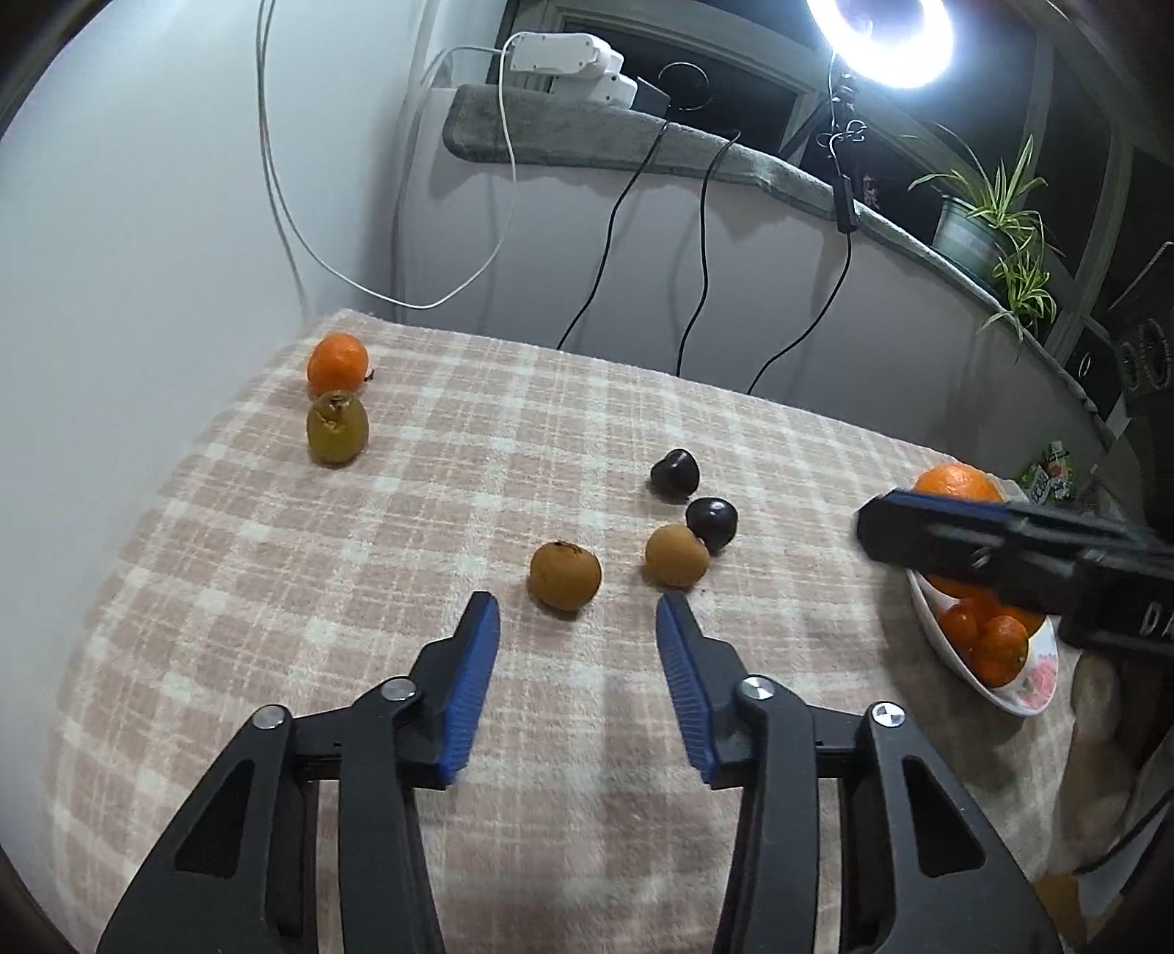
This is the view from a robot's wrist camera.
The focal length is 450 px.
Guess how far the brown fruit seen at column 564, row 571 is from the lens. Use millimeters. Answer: 162
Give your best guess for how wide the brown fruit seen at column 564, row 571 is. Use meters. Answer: 0.027
